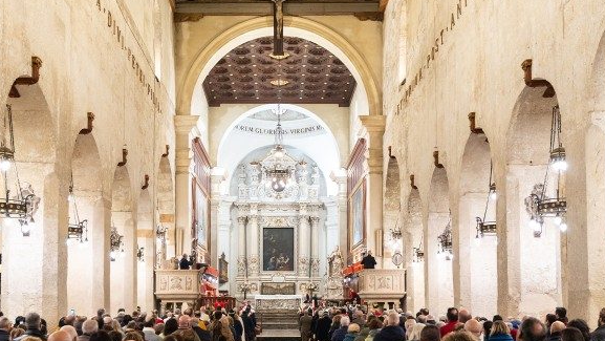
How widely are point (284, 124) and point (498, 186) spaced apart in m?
33.6

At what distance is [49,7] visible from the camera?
13678mm

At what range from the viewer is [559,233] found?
14.8 meters

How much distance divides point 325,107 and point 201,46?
12.1 metres

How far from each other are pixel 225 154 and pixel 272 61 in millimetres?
12913

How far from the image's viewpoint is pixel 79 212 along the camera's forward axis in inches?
721

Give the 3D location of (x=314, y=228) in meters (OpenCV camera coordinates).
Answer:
(0.56, 2.82, 49.37)

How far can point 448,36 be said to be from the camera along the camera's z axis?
718 inches

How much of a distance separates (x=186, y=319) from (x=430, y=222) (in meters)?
10.3

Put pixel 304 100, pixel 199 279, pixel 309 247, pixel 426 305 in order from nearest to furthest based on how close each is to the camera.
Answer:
pixel 426 305 < pixel 199 279 < pixel 304 100 < pixel 309 247

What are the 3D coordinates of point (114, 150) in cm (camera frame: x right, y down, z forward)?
(-355, -38, 1902)

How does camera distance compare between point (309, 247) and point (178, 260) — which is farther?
point (309, 247)

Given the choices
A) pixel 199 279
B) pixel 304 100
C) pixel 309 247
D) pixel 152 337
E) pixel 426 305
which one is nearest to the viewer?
pixel 152 337

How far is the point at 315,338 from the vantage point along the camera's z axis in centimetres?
2417

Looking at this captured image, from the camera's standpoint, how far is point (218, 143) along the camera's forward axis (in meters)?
41.6

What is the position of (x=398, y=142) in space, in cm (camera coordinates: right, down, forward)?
(247, -73, 2587)

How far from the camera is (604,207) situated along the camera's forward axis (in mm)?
10419

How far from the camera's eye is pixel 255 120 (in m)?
47.3

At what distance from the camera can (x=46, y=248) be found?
1434 centimetres

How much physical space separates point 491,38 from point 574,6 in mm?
3989

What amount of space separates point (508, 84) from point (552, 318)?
416 cm

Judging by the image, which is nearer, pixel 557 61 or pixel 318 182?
pixel 557 61
